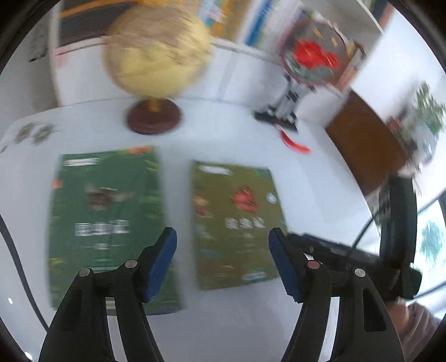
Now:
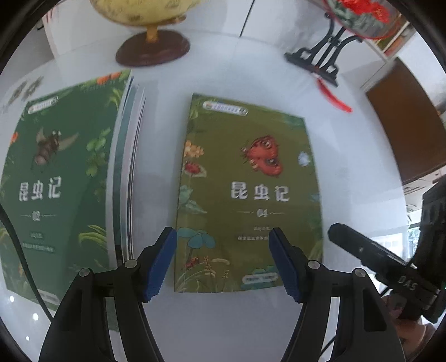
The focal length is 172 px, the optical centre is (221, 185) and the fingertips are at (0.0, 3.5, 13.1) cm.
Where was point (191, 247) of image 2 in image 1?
[208, 260]
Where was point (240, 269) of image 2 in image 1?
[241, 271]
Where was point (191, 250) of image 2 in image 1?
[209, 262]
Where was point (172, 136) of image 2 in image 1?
[182, 191]
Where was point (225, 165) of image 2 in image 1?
[220, 208]
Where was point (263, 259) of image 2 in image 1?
[254, 263]
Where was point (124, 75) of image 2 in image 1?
[151, 150]
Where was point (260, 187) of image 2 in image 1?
[244, 220]
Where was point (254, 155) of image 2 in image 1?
[238, 200]
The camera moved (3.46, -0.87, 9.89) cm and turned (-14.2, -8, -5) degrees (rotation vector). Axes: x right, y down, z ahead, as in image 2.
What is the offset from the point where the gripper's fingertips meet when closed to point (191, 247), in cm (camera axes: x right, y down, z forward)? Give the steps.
Match in image 1: (208, 260)
Lens distortion: small
Without the rotation = (208, 260) rotated by (14.2, 8, 5) degrees = (228, 213)
Shift in x = 228 - 191 = 37 px
Pixels from centre = 228 - 221 = 7 px
Depth = (focal length * move right - pixels from centre * move ahead) / shift = (172 * 3.46 - 7 * 9.89) / 37 = (595.12 - 69.23) / 37 = 525.89 / 37 = 14.2 cm
Right of the camera: about -2.6 cm
Down from the camera: about 5.4 cm
Offset = (right, down, depth) - fingertips = (-2.6, 5.4, 14.2) - (0.0, 3.5, 13.1) = (-2.6, 1.9, 1.1) cm
Is that point where the fingertips would close? no
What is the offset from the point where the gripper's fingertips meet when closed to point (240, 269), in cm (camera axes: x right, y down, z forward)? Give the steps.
Match in image 1: (241, 271)
Lens distortion: too large to triangulate
Depth: about 14.7 cm
Right of the camera: about 1.8 cm
Down from the camera: about 7.9 cm
Offset = (right, down, depth) - fingertips = (1.8, 7.9, 14.7) - (0.0, 3.5, 13.1) = (1.8, 4.4, 1.6) cm
Is that point where the fingertips would close? no
